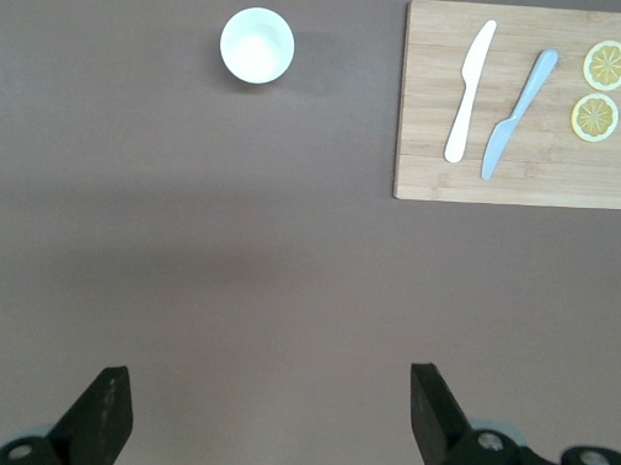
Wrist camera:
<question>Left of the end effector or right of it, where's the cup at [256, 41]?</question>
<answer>left</answer>
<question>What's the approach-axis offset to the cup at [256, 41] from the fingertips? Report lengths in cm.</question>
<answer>38.4</answer>
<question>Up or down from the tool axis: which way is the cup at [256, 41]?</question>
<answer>up</answer>
